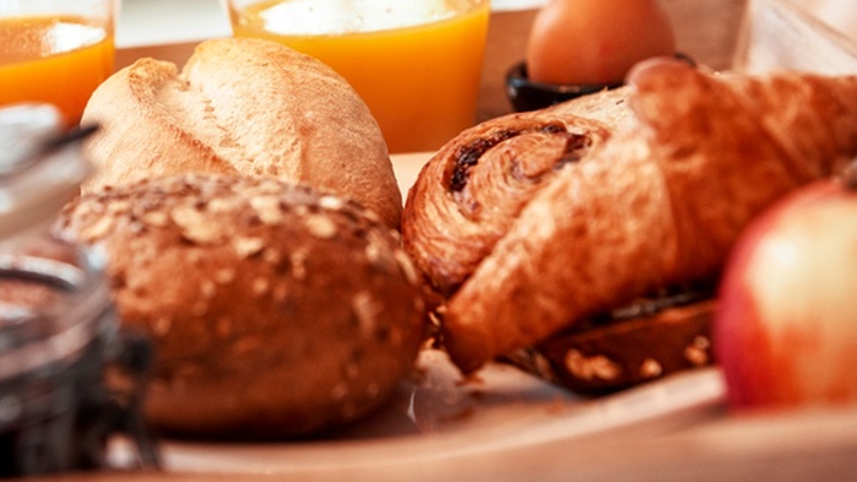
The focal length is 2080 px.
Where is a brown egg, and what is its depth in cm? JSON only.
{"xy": [597, 32], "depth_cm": 62.6}
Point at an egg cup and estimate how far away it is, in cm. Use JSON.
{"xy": [549, 91], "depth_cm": 62.4}
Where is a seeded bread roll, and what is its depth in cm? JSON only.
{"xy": [255, 300], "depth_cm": 44.8}
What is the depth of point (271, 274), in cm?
45.0
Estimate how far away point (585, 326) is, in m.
0.466
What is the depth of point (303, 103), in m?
0.540
